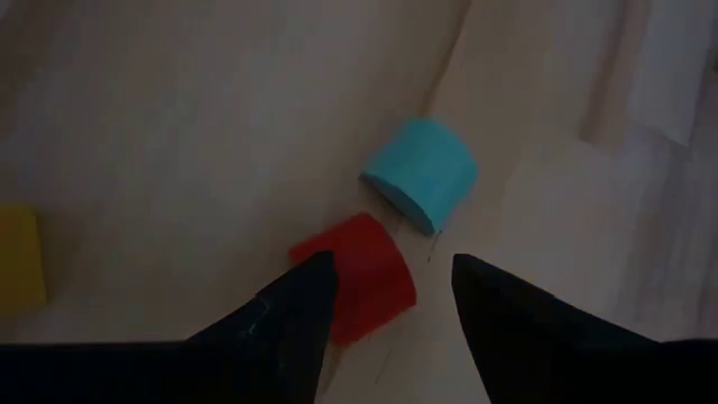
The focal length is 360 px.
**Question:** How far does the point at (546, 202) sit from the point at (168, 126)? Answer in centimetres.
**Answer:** ~14.9cm

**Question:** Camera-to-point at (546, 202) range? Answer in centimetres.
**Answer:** About 15.6cm from the camera.

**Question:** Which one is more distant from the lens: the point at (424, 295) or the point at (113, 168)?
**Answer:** The point at (424, 295) is more distant.

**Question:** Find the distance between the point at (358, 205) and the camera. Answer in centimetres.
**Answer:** 13.4cm or so.

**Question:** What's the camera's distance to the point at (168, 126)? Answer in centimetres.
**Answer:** The camera is 12.0cm from the point at (168, 126).

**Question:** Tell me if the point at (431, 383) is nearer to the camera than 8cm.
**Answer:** no

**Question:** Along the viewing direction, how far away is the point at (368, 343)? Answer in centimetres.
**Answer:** Around 13.0cm.

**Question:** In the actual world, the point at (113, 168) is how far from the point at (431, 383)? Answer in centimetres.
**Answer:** Best guess: 13.1cm.

